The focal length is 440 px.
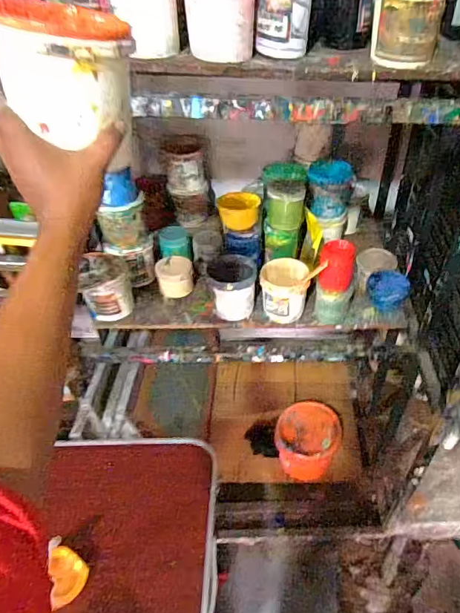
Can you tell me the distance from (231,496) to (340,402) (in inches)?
24.81

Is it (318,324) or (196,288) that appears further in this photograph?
(196,288)

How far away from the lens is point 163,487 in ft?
2.801

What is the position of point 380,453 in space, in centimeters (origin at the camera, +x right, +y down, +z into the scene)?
(51.8, 50.4, 139.0)

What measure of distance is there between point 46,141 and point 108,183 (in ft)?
2.171

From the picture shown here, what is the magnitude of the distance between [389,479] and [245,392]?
66.4cm

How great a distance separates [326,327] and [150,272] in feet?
1.633

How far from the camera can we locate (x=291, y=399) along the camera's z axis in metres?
1.769

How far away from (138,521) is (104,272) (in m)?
0.592

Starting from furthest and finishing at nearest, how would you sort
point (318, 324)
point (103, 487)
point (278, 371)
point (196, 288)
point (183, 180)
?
point (278, 371)
point (183, 180)
point (196, 288)
point (318, 324)
point (103, 487)

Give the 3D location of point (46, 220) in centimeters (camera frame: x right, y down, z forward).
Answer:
(-16.5, -7.7, 44.4)

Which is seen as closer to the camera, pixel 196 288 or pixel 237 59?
pixel 237 59

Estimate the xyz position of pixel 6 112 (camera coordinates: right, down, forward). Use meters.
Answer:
(-0.199, -0.174, 0.453)

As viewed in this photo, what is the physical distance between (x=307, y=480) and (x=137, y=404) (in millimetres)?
664

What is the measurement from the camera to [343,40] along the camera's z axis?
86.5 cm

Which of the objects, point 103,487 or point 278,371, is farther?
point 278,371

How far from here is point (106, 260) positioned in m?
1.150

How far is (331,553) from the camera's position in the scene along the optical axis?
4.399 ft

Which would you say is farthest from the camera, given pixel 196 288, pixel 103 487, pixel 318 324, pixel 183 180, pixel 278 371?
pixel 278 371

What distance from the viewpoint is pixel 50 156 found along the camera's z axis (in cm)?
45.9

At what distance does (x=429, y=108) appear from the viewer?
2.257ft

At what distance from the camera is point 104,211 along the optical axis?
1.127 m

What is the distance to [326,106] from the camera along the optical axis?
0.696 m
